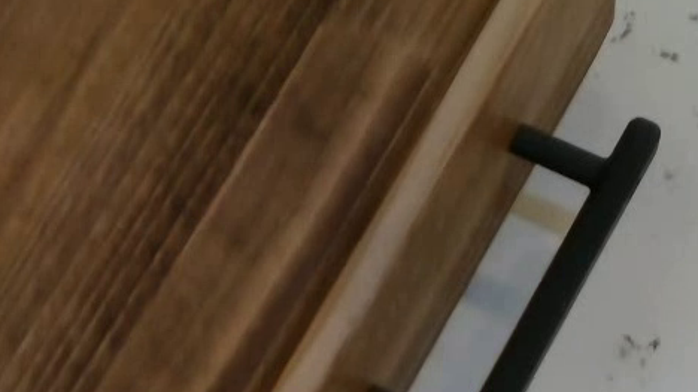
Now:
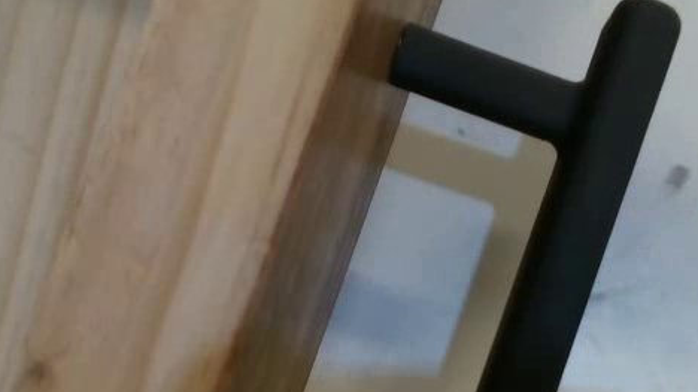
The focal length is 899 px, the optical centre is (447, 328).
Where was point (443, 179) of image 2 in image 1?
out of view
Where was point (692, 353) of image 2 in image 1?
out of view
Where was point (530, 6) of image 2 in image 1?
out of view
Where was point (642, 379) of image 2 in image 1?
out of view
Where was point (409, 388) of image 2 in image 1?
out of view
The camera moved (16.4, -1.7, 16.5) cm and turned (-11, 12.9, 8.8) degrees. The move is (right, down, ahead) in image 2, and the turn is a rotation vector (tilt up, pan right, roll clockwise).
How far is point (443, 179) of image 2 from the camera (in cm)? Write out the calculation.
Match in image 1: out of view, so can't triangulate
Estimated depth ~ 25.8 cm
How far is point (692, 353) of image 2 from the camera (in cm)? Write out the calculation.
Match in image 1: out of view, so can't triangulate
Estimated depth ~ 25.6 cm
